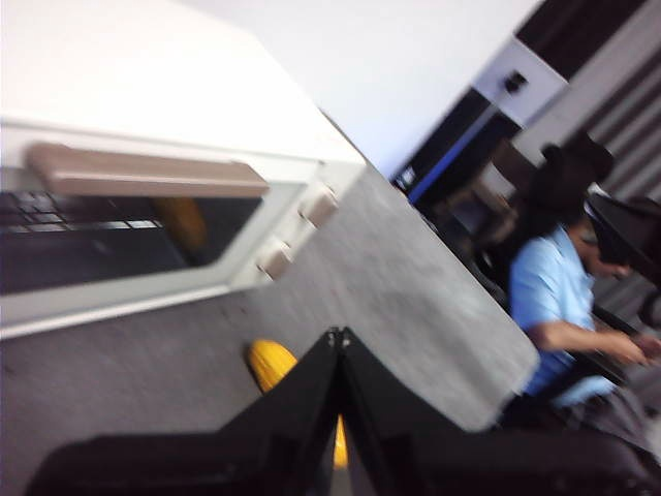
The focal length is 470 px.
Q1. What distance separates the point at <206, 354> from the camera?
A1. Somewhere near 42.5 centimetres.

Q2. The point at <502, 433> is it farther from camera than the point at <94, 273>?
A2. No

Q3. distance from camera to the point at <231, 184>?
A3. Looks like 27.4 centimetres.

Q4. what depth is the point at <107, 132> at
A4. 22.6 centimetres.

